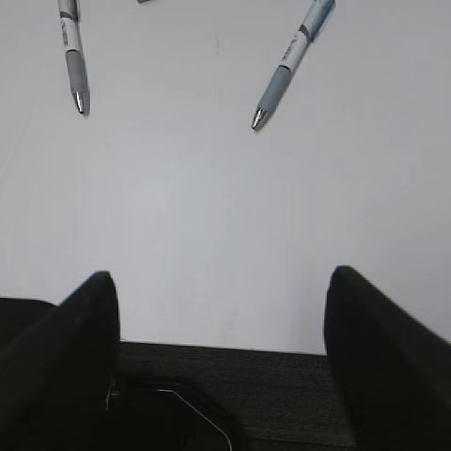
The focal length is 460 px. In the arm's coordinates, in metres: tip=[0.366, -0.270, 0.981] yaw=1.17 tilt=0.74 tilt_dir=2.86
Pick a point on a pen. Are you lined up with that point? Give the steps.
Pen: at (268, 101)
Where the gripper would land, going straight down: (251, 332)
Gap right in the picture ≈ 0.019 m
Gap up in the picture ≈ 0.166 m
Picture right, in the arm's axes = (cos(yaw), sin(yaw)) = (cos(1.17), sin(1.17)) = (0.390, 0.921)
Picture up, in the arm's axes = (-sin(yaw), cos(yaw)) = (-0.921, 0.390)
Move = gap right × picture right + gap up × picture up = 0.019 × (0.390, 0.921) + 0.166 × (-0.921, 0.390) = (-0.145, 0.082) m
Target = tip + move = (0.366, -0.270) + (-0.145, 0.082) = (0.221, -0.188) m
Length of the move = √((-0.145)² + 0.082²) = 0.167 m
Lined up (within 0.02 m)? 0.167 ≥ 0.02, so no
